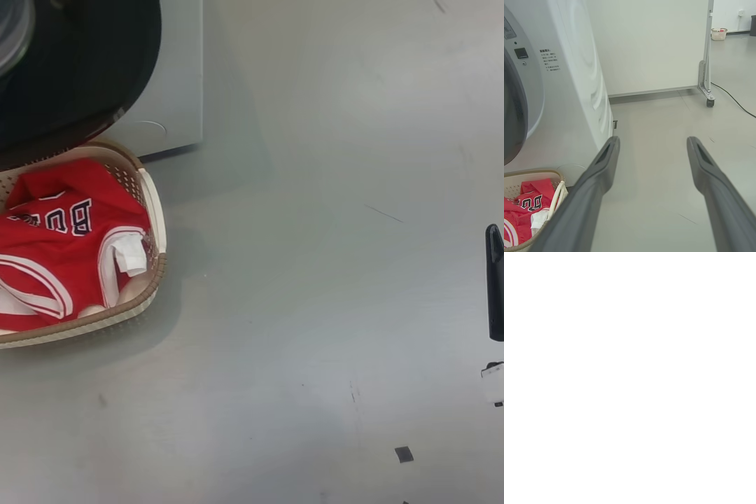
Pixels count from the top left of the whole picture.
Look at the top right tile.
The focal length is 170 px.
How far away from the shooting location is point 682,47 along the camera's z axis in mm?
971

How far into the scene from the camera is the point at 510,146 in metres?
0.426

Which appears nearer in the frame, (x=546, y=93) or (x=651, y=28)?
(x=546, y=93)

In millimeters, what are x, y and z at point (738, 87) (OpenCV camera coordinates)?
(776, -281, 1175)

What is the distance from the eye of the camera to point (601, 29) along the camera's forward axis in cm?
92.1

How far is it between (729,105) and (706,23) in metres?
0.469

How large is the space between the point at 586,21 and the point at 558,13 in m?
0.344

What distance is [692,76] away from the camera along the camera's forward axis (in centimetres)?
105.9

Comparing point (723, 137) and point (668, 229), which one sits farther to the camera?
point (723, 137)

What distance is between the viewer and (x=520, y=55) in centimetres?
39.5

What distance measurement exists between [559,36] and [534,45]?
5.6 centimetres

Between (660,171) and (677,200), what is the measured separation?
0.140 m

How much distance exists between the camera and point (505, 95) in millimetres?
365

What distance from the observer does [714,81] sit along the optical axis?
4.313 feet

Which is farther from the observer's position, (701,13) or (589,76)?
(701,13)

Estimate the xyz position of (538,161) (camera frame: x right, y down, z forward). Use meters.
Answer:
(-0.273, 0.108, 0.528)

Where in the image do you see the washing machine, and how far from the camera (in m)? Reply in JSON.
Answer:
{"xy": [570, 87], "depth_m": 0.419}

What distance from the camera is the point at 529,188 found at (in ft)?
1.689
